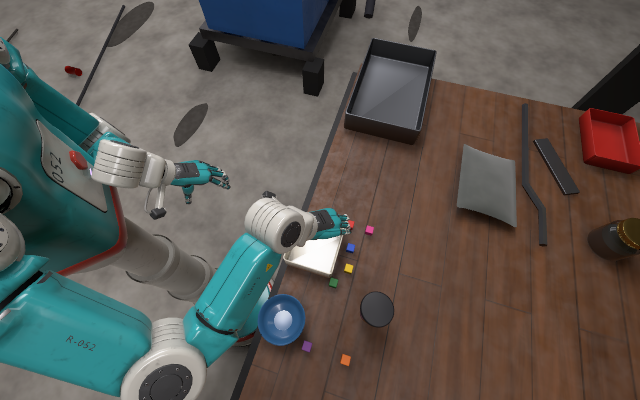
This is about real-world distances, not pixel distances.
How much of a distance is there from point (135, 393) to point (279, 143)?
1.89 metres

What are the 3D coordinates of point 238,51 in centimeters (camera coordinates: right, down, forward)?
(-70.7, -128.8, 250.7)

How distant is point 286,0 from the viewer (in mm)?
1810

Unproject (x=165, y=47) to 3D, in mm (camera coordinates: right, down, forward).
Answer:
(-1351, -1333, 2526)

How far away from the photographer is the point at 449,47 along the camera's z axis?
2.54 metres

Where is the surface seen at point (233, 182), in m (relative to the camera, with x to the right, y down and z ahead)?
(-0.577, -0.117, 1.929)

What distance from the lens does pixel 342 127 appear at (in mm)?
1057

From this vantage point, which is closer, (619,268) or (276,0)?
(619,268)

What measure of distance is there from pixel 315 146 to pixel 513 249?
1.45m

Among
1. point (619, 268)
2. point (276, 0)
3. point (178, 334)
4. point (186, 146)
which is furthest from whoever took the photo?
point (186, 146)

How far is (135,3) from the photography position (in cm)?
280.9

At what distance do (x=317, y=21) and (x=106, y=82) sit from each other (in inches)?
69.26

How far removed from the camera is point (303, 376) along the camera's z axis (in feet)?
2.33

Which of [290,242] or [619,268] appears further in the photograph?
[619,268]

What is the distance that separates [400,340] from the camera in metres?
0.75

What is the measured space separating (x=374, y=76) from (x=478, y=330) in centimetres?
95.6

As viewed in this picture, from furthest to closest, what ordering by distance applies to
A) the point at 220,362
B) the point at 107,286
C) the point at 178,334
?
the point at 107,286 > the point at 220,362 > the point at 178,334

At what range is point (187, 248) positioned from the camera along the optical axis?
1727mm

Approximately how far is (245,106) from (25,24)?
92.70 inches

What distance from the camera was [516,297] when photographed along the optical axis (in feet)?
2.61

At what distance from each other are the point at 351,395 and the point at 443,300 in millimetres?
341

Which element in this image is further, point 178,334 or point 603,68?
point 603,68

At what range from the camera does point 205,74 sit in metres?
2.38
